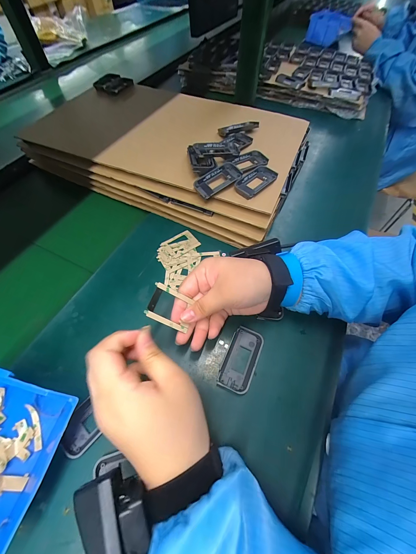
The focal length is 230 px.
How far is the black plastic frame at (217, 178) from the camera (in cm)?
35.8
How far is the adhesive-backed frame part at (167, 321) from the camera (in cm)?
25.7
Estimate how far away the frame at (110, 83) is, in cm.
56.7
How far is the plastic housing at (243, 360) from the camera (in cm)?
28.5
